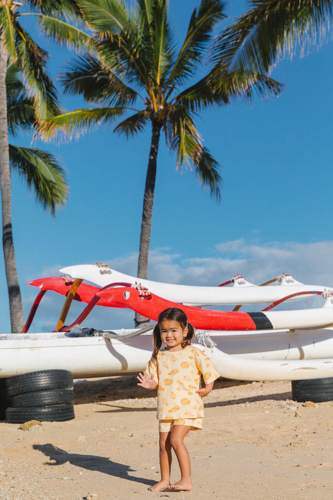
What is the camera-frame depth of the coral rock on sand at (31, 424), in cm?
499.6
